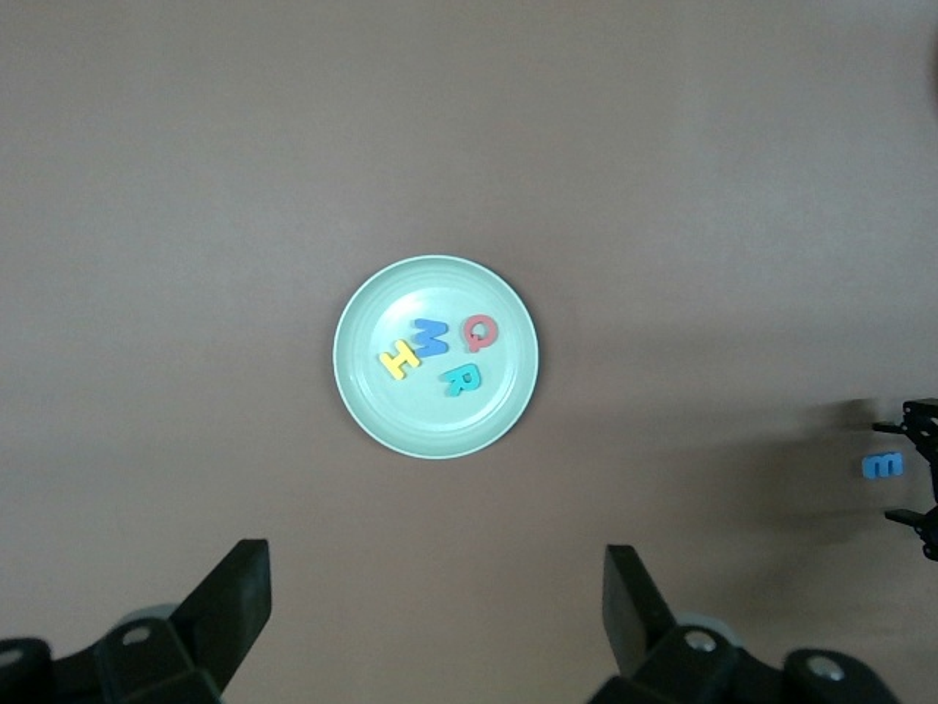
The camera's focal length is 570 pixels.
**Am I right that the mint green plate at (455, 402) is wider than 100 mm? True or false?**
true

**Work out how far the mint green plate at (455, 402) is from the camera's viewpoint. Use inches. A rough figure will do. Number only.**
23

